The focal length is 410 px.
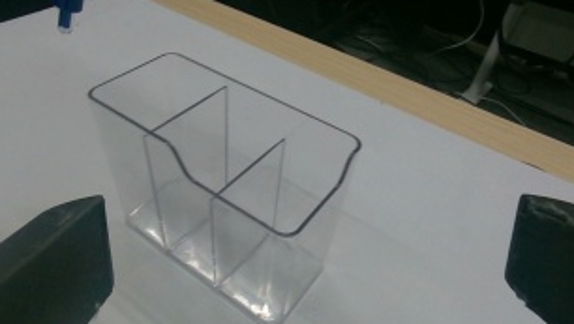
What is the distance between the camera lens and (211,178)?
253 millimetres

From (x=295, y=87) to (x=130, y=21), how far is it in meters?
0.231

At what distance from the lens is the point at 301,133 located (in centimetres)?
21.3

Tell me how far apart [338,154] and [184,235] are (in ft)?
0.306

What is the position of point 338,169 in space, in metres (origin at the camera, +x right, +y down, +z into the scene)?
(0.026, 0.004, 0.209)

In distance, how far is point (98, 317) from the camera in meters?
0.218

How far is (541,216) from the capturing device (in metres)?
0.077

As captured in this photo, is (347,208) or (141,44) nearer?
(347,208)

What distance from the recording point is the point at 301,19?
64.09 inches

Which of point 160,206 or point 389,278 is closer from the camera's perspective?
point 160,206

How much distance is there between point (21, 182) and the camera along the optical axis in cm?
28.7

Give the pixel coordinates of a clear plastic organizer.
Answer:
(224, 184)

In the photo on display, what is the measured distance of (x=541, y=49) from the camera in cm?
143.6

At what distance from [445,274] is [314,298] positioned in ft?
0.293

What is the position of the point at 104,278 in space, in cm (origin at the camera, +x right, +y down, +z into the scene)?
(-3.7, 2.3, 7.9)

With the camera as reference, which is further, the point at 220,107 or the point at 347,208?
the point at 347,208

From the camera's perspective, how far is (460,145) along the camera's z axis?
365 millimetres

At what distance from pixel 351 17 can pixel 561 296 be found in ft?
6.618
